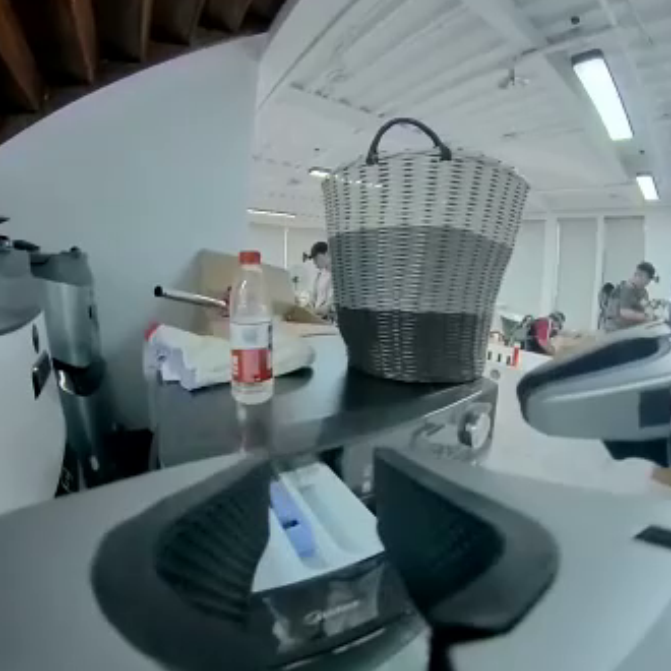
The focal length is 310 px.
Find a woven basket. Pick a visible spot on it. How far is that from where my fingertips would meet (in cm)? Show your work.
Where the fingertips would meet: pixel (342, 438), depth ≈ 11.0 cm
Woven basket: pixel (421, 226), depth ≈ 49.9 cm
Forward = object depth - fingertip depth = 49.9 - 11.0 = 38.9 cm
Right of the fingertips ≈ 16.3 cm
Down from the fingertips ≈ -17.4 cm
Total distance = √(forward² + right² + down²) = √(38.9² + 16.3² + (-17.4)²) = 45.6 cm
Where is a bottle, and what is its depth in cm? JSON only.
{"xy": [249, 306], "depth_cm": 42.5}
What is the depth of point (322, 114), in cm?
255.3
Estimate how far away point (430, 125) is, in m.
2.824
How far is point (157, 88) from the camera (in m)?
1.318
